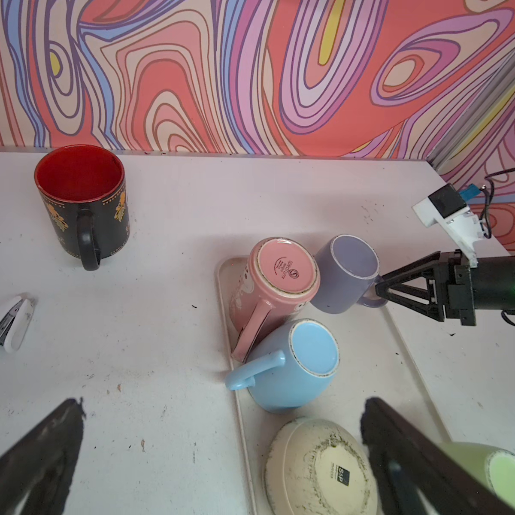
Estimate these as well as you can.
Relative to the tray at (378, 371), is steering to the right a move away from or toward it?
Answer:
toward
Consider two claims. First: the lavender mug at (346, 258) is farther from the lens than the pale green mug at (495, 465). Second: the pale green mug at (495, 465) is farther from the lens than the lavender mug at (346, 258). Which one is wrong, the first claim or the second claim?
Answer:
the second claim
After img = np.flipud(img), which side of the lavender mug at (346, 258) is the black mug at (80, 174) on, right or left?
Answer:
left
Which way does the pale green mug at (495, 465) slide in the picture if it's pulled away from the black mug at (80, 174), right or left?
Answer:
right
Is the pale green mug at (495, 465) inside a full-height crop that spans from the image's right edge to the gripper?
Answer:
yes
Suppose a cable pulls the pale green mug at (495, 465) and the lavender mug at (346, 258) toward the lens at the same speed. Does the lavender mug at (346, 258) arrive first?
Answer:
no
